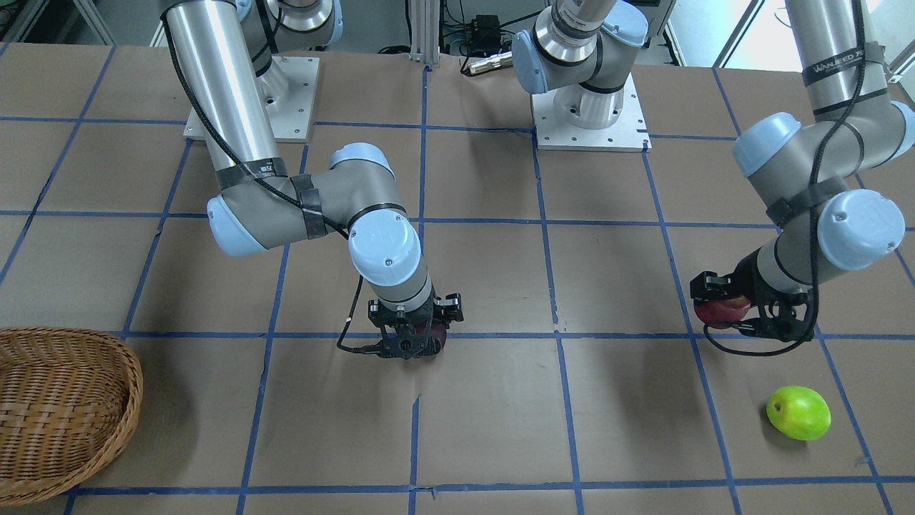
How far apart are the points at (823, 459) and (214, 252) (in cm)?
107.7
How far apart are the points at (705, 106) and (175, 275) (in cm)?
117.8
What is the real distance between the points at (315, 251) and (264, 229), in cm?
35.9
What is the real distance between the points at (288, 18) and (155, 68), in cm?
46.5
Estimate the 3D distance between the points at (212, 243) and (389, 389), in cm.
43.9
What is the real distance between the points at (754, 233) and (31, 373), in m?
1.291
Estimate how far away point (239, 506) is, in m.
0.712
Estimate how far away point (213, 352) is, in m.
0.822
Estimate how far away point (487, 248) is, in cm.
94.6
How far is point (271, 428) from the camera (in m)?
0.767
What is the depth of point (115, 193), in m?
0.962
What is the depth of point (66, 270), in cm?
88.2
